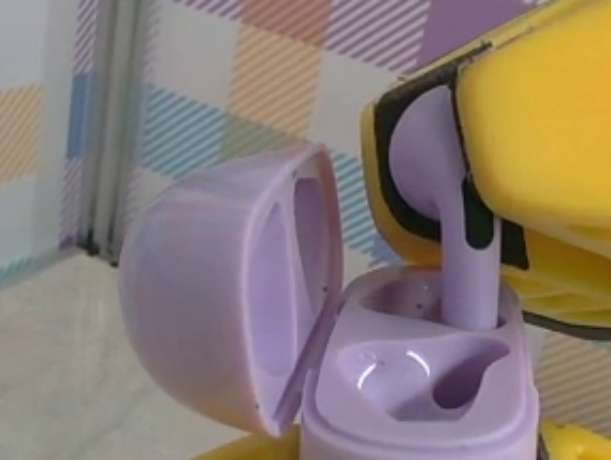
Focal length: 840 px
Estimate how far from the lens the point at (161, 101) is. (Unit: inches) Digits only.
33.5
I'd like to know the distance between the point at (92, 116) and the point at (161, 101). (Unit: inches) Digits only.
2.7
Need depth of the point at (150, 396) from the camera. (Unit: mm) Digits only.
677
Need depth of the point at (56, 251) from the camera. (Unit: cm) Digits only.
88.1
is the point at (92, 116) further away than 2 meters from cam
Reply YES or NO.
NO
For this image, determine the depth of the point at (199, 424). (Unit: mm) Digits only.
657
